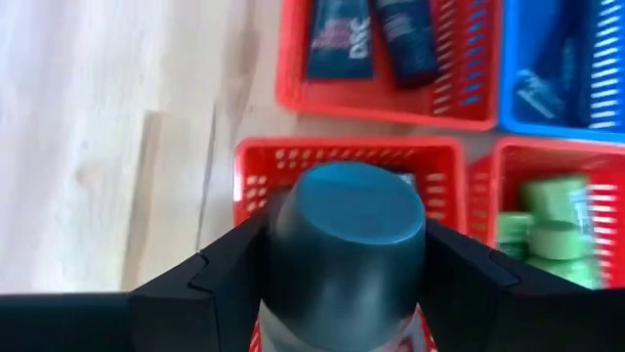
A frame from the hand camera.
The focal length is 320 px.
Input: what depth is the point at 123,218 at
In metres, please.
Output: 0.201
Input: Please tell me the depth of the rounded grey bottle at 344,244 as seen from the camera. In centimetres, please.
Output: 7.0
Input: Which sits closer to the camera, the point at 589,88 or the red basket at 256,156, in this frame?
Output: red basket at 256,156
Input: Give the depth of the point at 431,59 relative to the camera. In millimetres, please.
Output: 186
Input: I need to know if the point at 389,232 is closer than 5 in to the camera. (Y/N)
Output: Y
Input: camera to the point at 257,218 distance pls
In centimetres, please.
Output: 9.8
